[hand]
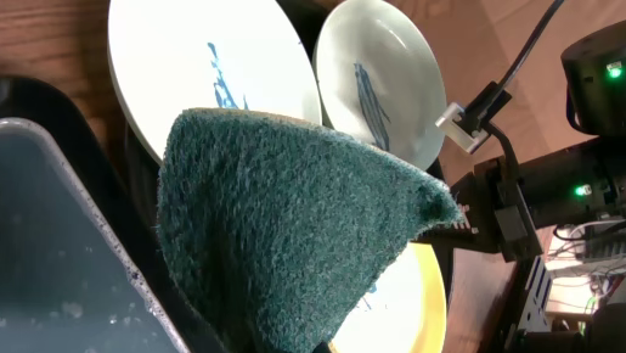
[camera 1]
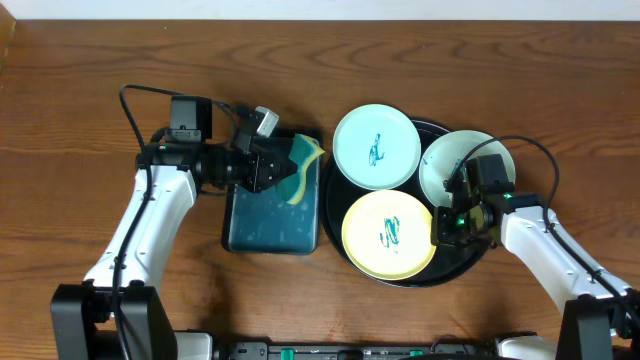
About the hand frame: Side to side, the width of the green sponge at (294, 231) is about 55 millimeters.
